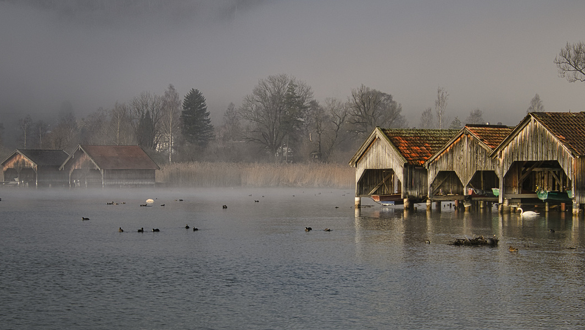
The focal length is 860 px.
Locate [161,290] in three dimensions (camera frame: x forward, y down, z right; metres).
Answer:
(16.68, 2.46, -2.57)

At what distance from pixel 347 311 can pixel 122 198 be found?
55.8 meters

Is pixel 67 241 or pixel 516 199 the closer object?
pixel 67 241

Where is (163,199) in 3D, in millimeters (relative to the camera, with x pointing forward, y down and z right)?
(65889, 2703, -9955)

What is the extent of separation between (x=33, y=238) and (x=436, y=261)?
14.4m

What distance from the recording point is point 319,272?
64.5 ft

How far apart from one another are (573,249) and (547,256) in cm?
211

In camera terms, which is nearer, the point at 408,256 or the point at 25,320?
the point at 25,320

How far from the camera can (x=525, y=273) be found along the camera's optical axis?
19.5 m

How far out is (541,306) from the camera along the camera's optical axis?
1482 centimetres

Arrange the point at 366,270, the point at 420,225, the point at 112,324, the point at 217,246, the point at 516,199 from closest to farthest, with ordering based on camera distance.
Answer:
the point at 112,324
the point at 366,270
the point at 217,246
the point at 420,225
the point at 516,199

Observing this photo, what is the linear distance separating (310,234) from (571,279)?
1335cm

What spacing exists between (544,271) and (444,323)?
742 centimetres

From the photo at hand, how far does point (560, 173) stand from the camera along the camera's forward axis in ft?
169

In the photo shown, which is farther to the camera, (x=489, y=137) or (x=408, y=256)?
(x=489, y=137)

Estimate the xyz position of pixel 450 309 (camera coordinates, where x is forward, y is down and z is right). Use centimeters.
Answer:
(1453, 244, 266)

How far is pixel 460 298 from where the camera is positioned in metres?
15.8

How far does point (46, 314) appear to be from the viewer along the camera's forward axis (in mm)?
13879

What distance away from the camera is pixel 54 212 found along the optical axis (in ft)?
153

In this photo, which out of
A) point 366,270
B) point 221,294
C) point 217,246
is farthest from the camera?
point 217,246

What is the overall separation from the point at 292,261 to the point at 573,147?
24.2 m

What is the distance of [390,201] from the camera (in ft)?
170

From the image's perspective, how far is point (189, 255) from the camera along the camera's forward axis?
23.5 metres
